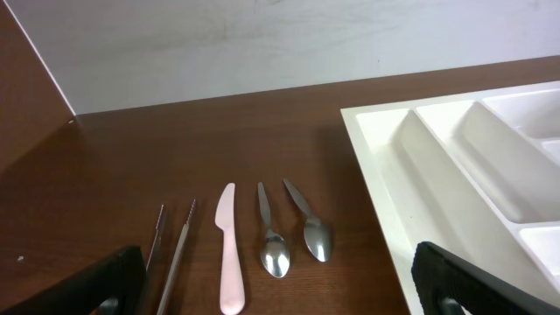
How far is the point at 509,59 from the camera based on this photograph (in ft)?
1.837

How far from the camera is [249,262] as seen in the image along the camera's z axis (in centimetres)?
28.0

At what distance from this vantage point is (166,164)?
442mm

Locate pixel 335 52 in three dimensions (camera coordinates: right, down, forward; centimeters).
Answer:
(10.9, -21.3, 56.8)

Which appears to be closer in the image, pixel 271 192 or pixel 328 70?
pixel 271 192

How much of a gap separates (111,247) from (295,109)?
1.166 feet

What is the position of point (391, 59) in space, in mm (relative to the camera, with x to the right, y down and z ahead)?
(224, -201, 571)

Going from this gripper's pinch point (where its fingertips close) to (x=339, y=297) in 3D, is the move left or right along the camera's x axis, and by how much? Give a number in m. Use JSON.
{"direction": "right", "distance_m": 0.050}

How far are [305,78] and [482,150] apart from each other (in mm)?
358

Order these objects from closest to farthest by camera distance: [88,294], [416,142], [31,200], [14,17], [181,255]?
[88,294] < [181,255] < [416,142] < [31,200] < [14,17]

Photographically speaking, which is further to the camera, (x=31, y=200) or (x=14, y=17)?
(x=14, y=17)

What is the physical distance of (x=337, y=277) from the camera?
0.254 m

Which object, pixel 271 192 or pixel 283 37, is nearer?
pixel 271 192

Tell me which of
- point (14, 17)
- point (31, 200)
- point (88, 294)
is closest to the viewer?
point (88, 294)

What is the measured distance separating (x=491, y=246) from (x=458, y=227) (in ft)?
0.130

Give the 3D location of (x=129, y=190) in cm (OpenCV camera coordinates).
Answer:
(-21.4, 4.5, 40.1)

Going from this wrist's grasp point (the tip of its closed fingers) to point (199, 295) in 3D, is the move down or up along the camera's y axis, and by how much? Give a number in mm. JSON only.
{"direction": "down", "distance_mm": 92}

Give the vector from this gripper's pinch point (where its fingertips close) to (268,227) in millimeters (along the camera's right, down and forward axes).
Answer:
(-13, 41, 212)

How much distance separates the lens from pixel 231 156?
1.426 feet

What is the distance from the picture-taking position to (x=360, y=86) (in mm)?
569

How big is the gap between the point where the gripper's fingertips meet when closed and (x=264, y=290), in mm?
180

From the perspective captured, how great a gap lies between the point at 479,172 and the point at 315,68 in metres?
0.367

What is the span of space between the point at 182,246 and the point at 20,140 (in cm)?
46.9

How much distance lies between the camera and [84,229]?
0.349 meters

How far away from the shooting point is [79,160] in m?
0.488

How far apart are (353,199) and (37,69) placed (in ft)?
2.211

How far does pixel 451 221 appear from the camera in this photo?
27.9cm
